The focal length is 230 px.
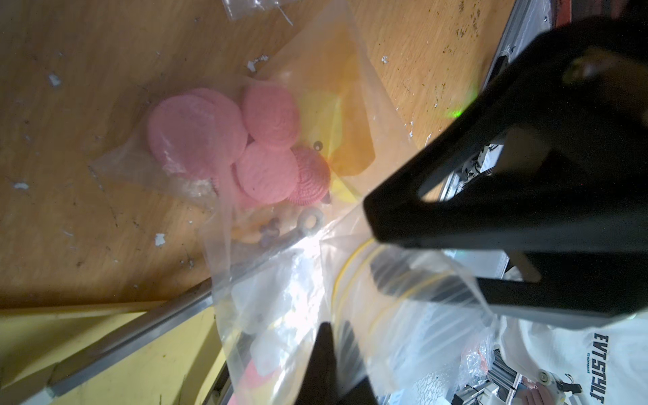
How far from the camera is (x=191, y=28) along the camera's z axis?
0.124m

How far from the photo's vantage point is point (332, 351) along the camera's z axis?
7.9 cm

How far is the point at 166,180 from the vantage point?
0.433ft

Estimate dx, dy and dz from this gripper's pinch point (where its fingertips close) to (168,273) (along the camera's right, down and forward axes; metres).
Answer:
(-0.104, -0.010, 0.049)

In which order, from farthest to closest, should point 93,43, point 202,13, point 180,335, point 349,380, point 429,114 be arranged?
point 429,114 > point 180,335 > point 202,13 > point 93,43 > point 349,380

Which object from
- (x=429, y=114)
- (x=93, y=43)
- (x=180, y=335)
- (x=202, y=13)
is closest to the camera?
(x=93, y=43)

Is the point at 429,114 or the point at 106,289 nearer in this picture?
the point at 106,289

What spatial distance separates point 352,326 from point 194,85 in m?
0.146

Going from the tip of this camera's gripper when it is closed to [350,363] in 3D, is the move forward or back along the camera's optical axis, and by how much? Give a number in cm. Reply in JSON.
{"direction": "back", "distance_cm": 2.3}

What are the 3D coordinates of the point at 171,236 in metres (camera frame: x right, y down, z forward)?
(-0.099, 0.018, 0.140)

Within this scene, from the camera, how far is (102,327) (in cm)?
12.7

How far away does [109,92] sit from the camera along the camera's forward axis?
0.110m

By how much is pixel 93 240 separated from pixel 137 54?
9.2 centimetres

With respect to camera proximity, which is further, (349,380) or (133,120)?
(133,120)

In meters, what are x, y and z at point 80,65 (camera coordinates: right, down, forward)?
(-0.114, -0.059, 0.103)

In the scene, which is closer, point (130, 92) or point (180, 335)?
point (130, 92)

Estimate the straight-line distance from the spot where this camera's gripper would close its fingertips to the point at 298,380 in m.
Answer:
0.133

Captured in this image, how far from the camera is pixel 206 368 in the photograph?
0.567 feet

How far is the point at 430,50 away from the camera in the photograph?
26.4 centimetres

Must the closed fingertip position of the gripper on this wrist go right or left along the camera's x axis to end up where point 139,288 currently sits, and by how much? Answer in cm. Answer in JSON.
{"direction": "left", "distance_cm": 11.6}

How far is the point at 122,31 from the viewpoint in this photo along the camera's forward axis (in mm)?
109

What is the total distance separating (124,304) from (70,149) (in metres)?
0.082

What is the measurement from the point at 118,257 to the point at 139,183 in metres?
0.040

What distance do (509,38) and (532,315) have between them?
48.8 centimetres

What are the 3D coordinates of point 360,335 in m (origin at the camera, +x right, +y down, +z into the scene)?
(0.011, 0.049, 0.091)

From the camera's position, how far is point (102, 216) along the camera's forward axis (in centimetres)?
11.8

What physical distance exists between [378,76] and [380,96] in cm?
1.7
